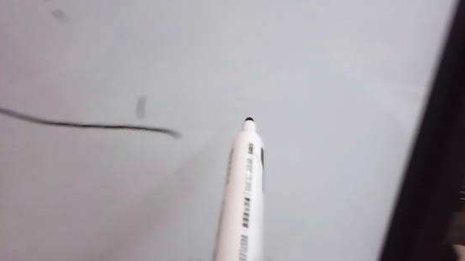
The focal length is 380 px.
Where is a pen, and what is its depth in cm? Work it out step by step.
Pixel: (243, 211)
Edge pixels: (219, 222), (263, 229)
Apparent size = sqrt((263 - 219)^2 + (229 - 222)^2) = 45 px
Actual size: about 1.3 cm
Depth = focal length * actual size / apparent size = 380 * 1.3 / 45 = 11.0 cm
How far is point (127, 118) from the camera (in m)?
0.286
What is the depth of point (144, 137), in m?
0.288
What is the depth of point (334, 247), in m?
0.295
